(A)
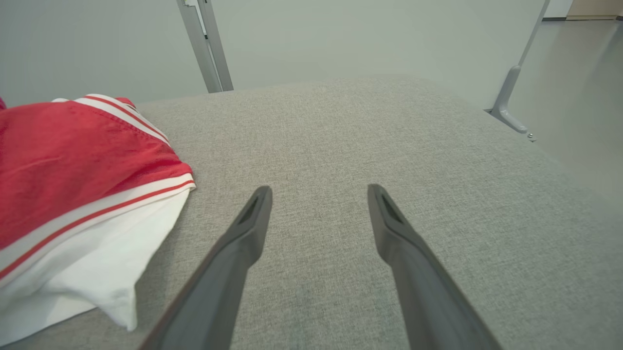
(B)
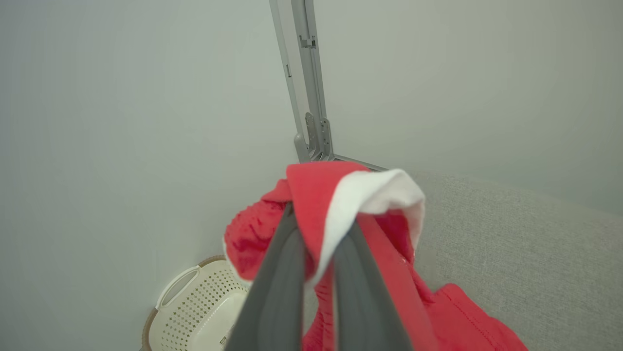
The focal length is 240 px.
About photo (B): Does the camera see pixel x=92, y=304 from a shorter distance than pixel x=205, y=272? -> Yes
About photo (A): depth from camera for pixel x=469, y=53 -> Depth: 760mm.
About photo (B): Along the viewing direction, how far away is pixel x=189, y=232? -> That's 546mm.
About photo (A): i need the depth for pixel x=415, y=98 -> I'd say 352mm.
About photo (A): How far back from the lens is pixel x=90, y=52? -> It's 578mm away.
